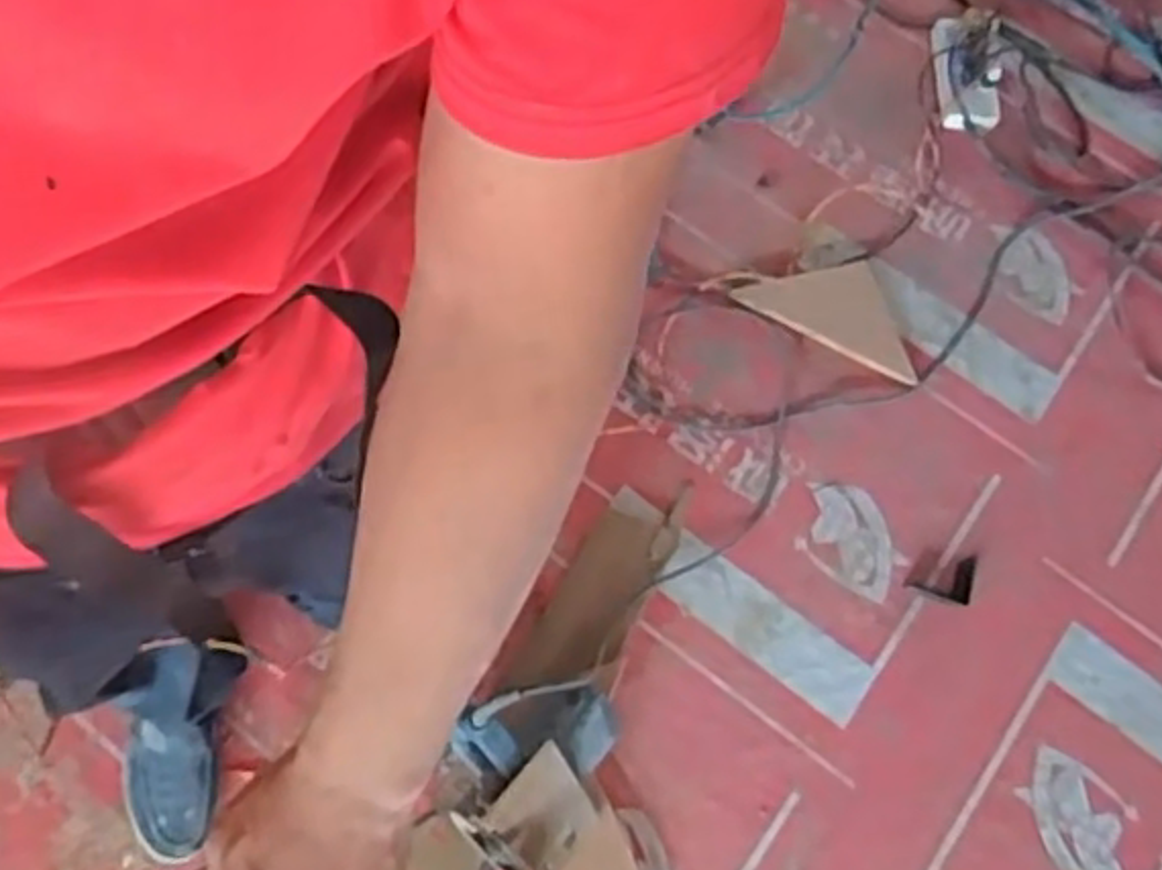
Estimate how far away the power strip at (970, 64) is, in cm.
176.0
